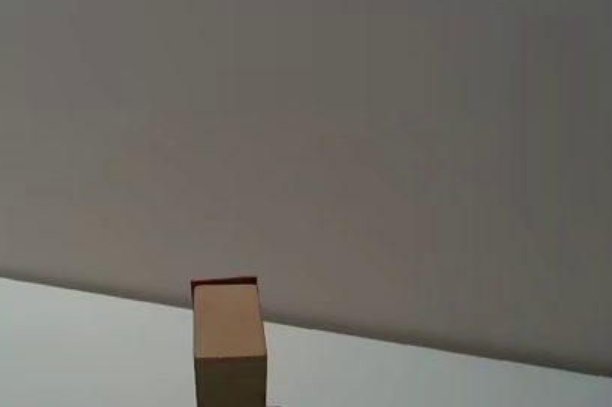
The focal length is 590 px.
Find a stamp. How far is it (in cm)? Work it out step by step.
Position in the image: (230, 361)
Endpoints: (196, 376), (266, 373)
Size in the image = √((266 − 196)² + (376 − 373)²) = 70 px
Actual size ≈ 1.8 cm
Depth = focal length × actual size / size in the image = 590 × 1.8 / 70 = 15.2 cm
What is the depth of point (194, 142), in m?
0.404
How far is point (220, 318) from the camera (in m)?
0.158
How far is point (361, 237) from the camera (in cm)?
40.0
